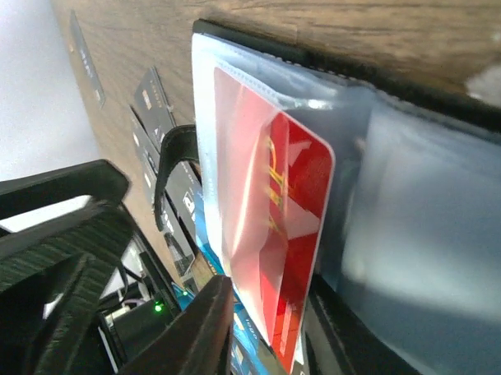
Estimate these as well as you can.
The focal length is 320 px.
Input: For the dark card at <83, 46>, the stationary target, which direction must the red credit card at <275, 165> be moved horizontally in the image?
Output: left
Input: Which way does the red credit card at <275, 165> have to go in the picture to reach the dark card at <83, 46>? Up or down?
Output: up
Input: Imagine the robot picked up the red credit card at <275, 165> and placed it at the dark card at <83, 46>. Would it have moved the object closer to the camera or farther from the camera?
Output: farther
